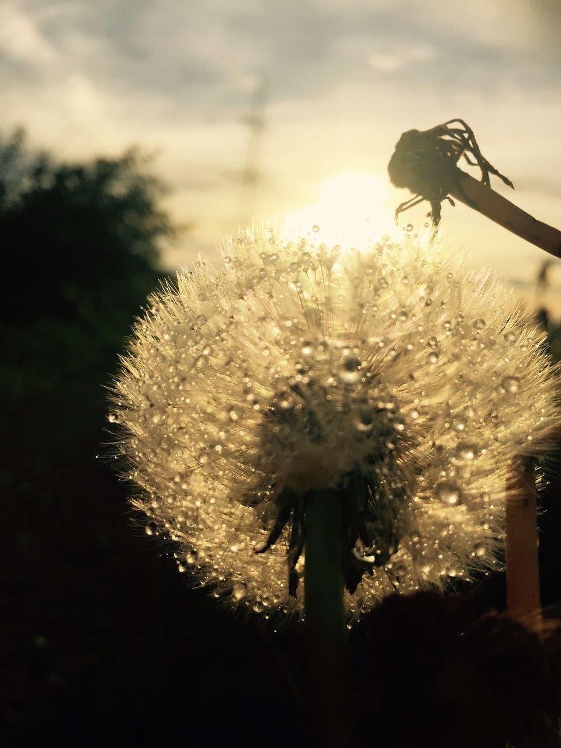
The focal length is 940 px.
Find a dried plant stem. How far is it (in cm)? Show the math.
Position in the image: (522, 541)
Edge pixels: (522, 457), (522, 614)
Apparent span = 614 − 457 = 157 px
True span ≈ 1.7 cm
Distance from the camera = focal length × true span ÷ apparent span = 940 × 1.7 ÷ 157 = 10.2 cm
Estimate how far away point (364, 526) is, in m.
0.099
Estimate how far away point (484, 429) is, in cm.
10.1
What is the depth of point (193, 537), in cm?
11.5
